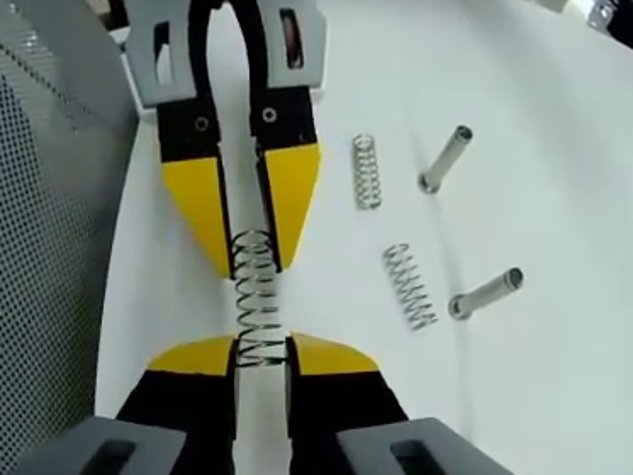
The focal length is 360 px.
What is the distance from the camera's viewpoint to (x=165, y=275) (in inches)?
7.46

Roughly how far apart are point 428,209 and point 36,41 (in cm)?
28.3

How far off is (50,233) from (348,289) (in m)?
0.183

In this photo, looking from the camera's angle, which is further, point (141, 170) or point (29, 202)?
point (141, 170)

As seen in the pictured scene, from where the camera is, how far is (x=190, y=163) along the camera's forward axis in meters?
0.124

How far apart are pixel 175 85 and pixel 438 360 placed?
195 millimetres

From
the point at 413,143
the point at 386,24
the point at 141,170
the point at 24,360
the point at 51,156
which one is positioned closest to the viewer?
the point at 24,360

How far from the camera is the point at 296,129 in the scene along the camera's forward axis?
0.129 metres

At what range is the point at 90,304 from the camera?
0.207 m

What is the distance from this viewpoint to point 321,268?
207 mm

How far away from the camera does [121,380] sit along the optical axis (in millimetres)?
161

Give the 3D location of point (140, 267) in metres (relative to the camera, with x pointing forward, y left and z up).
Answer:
(0.189, 0.100, -0.020)

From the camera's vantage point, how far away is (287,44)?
12.4 centimetres

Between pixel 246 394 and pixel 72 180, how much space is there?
175mm

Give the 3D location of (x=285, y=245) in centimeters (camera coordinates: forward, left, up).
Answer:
(13.6, 1.1, -0.3)

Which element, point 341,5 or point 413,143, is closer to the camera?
point 413,143

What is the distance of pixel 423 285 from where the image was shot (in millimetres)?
212

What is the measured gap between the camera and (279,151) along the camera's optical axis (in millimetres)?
129

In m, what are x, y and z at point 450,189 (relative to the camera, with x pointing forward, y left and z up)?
(0.247, -0.098, 0.032)

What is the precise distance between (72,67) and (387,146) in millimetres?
235

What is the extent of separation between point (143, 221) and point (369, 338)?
14.9 centimetres

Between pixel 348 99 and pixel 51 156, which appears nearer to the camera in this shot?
pixel 51 156

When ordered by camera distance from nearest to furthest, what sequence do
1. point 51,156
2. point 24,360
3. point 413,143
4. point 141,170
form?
point 24,360
point 51,156
point 141,170
point 413,143
